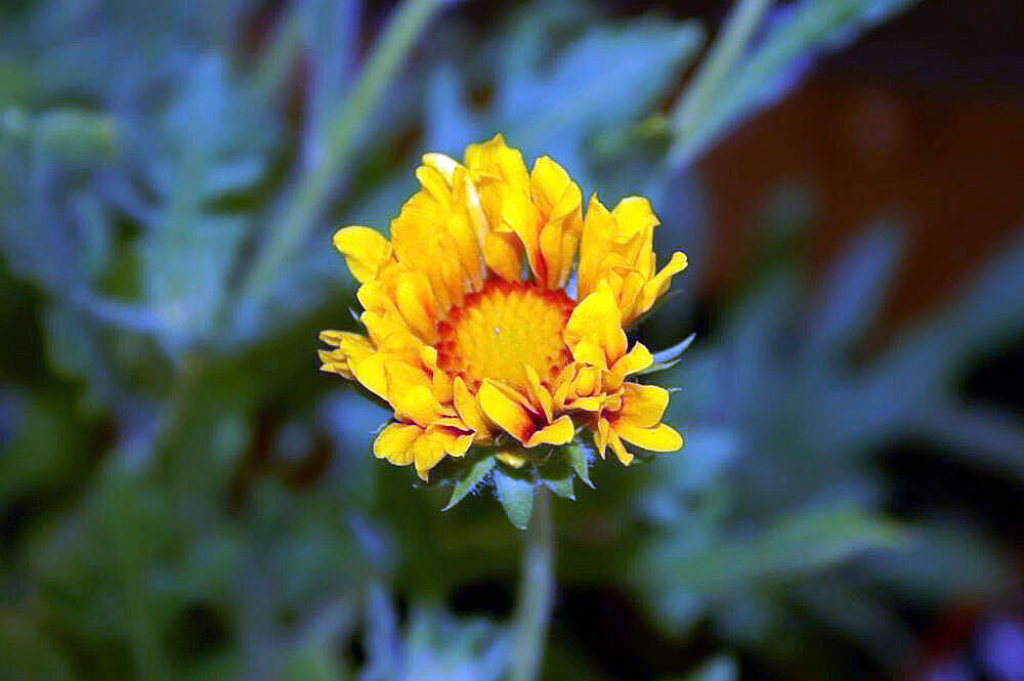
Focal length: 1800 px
[request] How far is the green sepal at (514, 497) from me, looking through this camera? Measure in centimetres. Digits only.
[reply] 24.2
[request] Can you tell how far the green leaf at (773, 550) is from the camera? Measure in centimetres. Digits only.
[reply] 33.4
[request] Give me the direct distance from the green sepal at (514, 497) to the ruffled petal at (556, 220). Measure in centimetres. Digits only.
[reply] 3.9
[request] Is the ruffled petal at (556, 220) more remote from the camera than pixel (1010, 325)? Answer yes or no.
[reply] No
[request] Between the green leaf at (773, 550) and pixel (1010, 325), what's the distance? Measure in centimetres. Digits only.
[reply] 14.5
